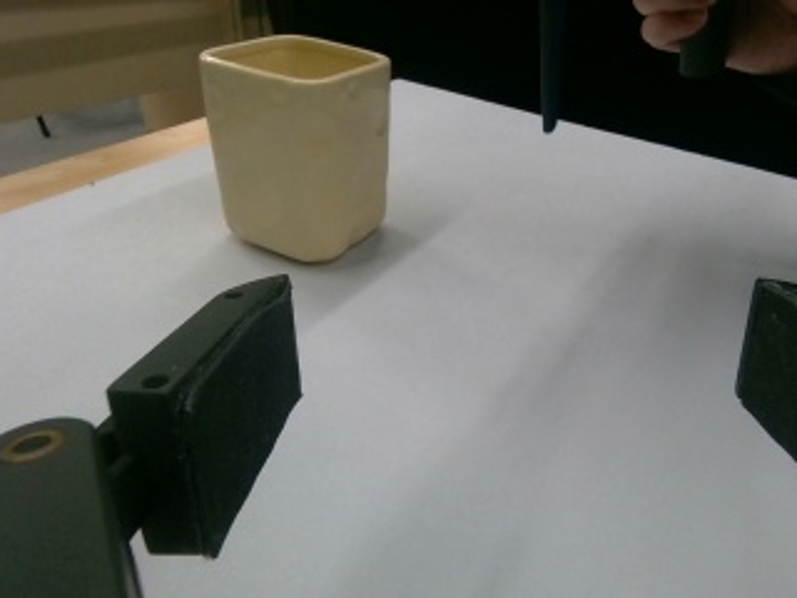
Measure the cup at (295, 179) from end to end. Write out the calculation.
Actual size ≈ 13.8 cm
Edge pixels: (295, 36), (295, 257)
Apparent size = 257 - 36 = 221 px
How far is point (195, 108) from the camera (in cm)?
213.9
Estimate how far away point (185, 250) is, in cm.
33.1
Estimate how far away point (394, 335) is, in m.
0.289
